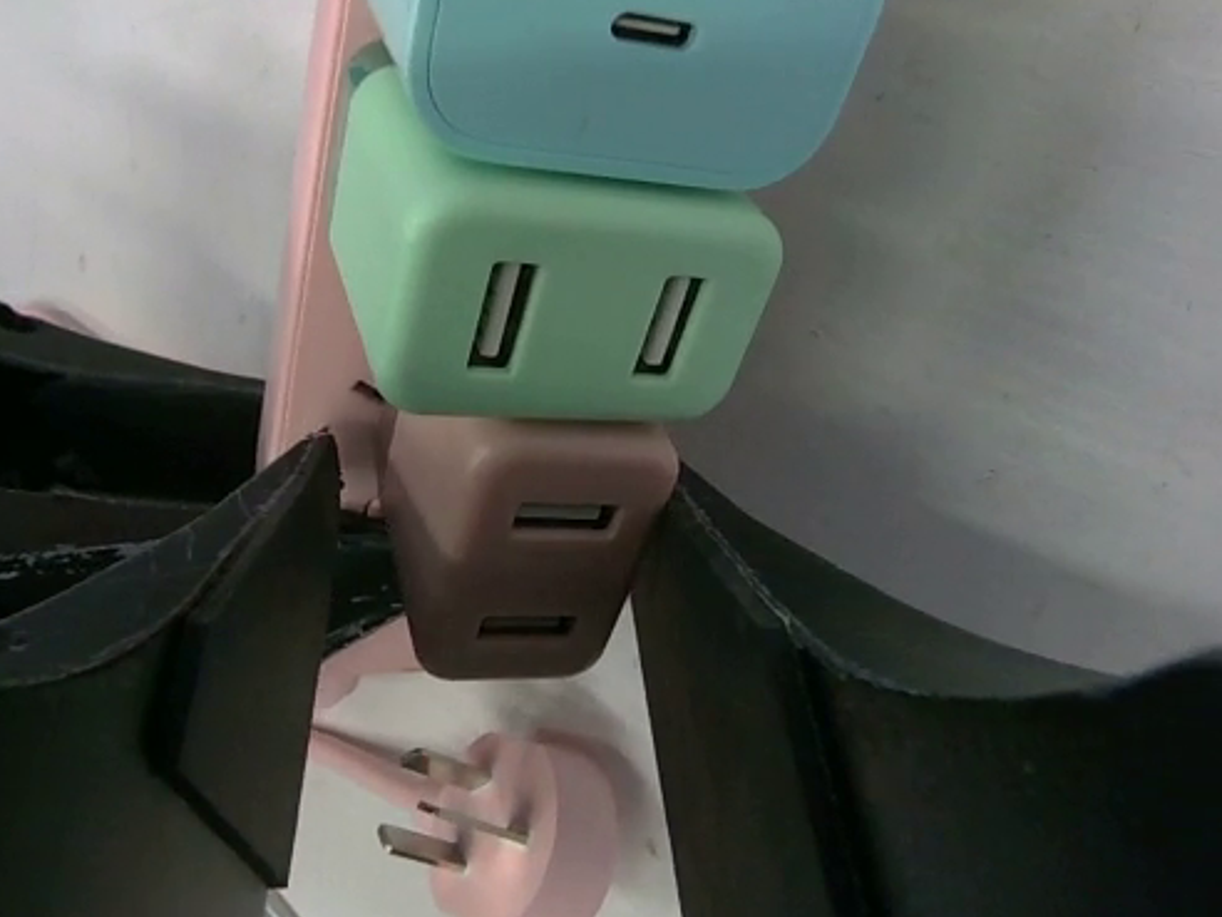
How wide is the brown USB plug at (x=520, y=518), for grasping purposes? Around 0.03 m
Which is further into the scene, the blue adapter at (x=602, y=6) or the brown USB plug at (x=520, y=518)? The brown USB plug
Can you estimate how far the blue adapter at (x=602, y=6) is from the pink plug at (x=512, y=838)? Around 0.15 m
